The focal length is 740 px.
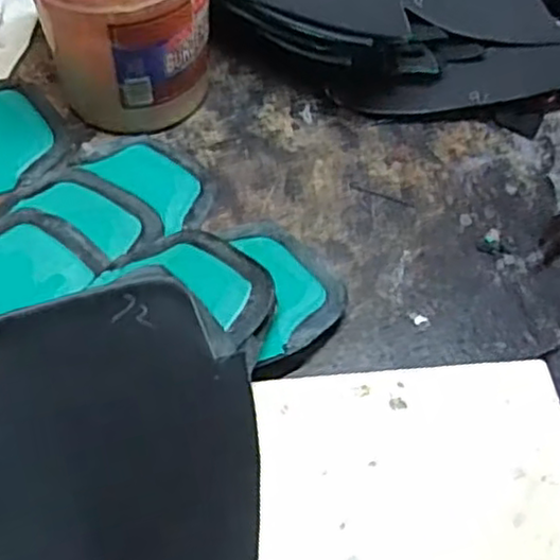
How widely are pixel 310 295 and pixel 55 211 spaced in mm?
173

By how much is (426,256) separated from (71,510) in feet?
0.94

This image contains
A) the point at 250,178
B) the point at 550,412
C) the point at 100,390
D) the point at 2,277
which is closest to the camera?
the point at 100,390

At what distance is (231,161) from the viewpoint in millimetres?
514

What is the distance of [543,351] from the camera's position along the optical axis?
437mm

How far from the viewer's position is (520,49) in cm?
53.8

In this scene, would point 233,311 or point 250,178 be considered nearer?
point 233,311

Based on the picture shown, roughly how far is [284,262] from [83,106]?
19.5 centimetres

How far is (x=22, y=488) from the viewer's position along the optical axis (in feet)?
0.82

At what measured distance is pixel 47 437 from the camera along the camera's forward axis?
250 millimetres

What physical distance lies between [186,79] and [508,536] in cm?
34.8

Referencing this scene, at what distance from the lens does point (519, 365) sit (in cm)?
40.9

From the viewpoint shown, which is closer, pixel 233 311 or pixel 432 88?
pixel 233 311

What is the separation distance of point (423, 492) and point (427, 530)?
0.02 m

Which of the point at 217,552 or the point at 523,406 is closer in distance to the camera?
the point at 217,552

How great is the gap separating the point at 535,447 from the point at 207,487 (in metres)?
0.19

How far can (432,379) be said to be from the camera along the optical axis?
1.313 ft

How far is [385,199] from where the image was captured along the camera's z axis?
0.50 meters

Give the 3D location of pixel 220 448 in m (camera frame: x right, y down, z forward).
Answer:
(-0.022, 0.060, 0.265)

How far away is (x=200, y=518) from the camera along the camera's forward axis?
0.880 feet

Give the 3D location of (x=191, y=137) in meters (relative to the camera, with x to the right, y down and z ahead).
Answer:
(-0.064, -0.102, 0.527)

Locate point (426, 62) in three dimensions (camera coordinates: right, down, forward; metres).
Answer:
(0.106, -0.158, 0.536)

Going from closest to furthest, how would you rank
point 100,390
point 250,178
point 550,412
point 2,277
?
1. point 100,390
2. point 550,412
3. point 2,277
4. point 250,178
